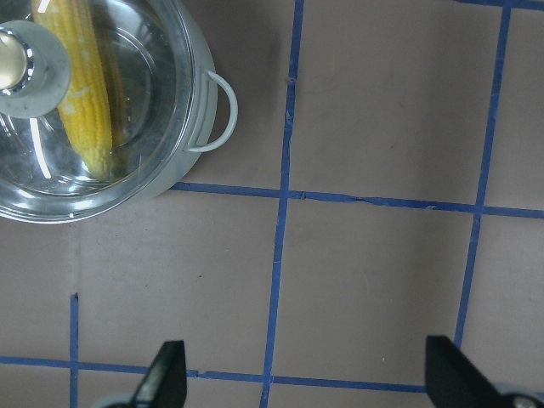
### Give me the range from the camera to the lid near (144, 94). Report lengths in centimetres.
roughly 40.7 centimetres

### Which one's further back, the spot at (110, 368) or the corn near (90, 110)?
the spot at (110, 368)

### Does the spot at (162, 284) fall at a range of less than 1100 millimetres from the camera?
yes

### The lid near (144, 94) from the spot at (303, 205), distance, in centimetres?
roughly 21.3 centimetres

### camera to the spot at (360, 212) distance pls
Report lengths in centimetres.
roughly 47.2 centimetres

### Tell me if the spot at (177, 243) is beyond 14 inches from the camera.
yes

